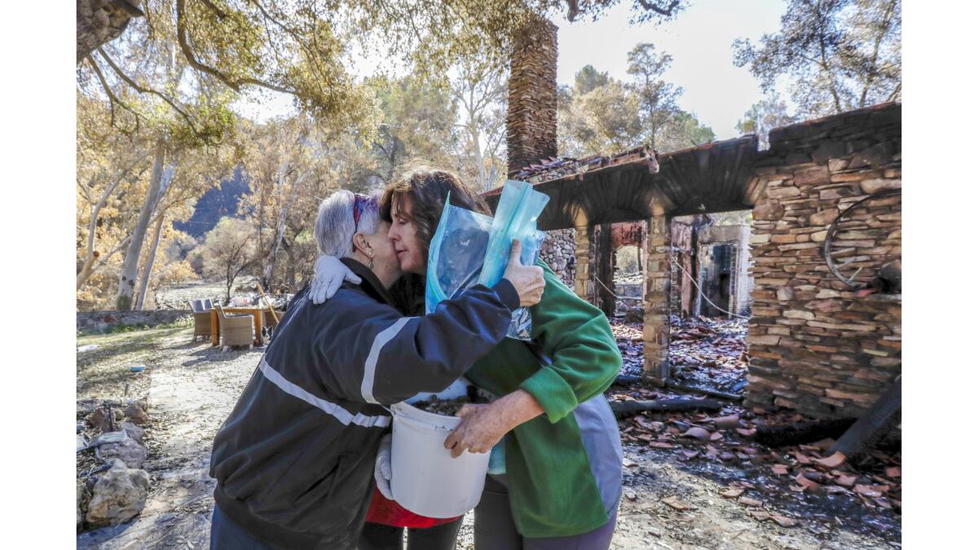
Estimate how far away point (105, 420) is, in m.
4.449
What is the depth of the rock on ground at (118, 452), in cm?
369.7
